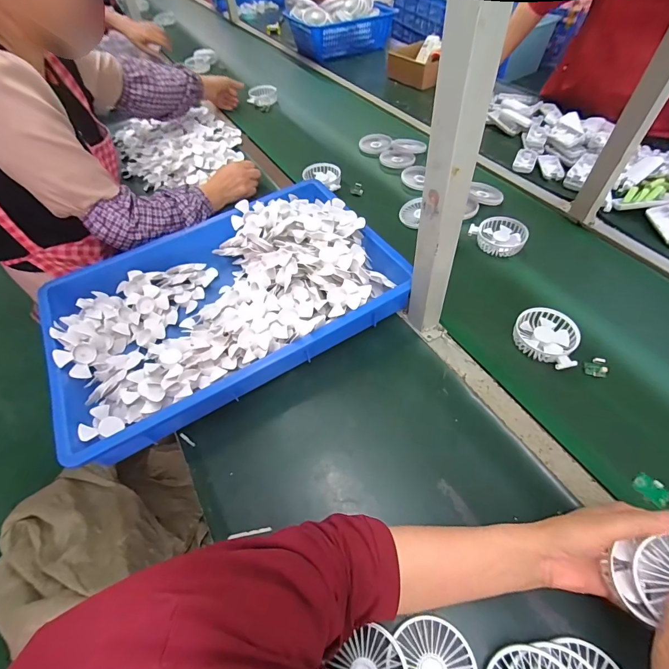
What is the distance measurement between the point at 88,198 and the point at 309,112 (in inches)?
29.68

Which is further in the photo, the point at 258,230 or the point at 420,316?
the point at 258,230

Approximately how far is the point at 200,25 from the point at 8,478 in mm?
2160

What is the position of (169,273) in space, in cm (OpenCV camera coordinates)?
(-30.9, -11.2, 68.3)

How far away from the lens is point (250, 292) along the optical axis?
60.0 centimetres

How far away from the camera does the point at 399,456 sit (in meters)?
0.490

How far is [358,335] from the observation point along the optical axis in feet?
1.956

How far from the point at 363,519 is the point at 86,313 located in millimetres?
565

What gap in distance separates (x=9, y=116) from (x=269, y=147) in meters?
0.588

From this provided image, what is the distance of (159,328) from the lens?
607mm

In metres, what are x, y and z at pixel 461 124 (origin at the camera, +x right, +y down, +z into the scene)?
(0.124, -0.201, 0.348)

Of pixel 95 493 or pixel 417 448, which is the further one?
pixel 95 493

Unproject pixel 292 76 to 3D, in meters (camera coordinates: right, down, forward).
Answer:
(-0.149, -0.932, 1.328)

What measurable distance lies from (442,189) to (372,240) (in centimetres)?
24.7

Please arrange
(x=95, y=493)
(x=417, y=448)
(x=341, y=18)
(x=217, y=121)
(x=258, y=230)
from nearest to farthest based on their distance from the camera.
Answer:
(x=417, y=448)
(x=258, y=230)
(x=95, y=493)
(x=217, y=121)
(x=341, y=18)

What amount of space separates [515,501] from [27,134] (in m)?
0.872

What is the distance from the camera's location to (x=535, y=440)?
0.468 m

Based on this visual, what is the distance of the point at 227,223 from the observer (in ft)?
2.359

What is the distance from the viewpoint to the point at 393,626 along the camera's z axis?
0.369 m

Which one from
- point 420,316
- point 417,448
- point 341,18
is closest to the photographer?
point 417,448

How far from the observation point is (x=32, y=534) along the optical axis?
0.898 m

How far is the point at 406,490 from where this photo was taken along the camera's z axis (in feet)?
1.518

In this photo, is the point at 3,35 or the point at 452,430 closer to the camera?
the point at 452,430
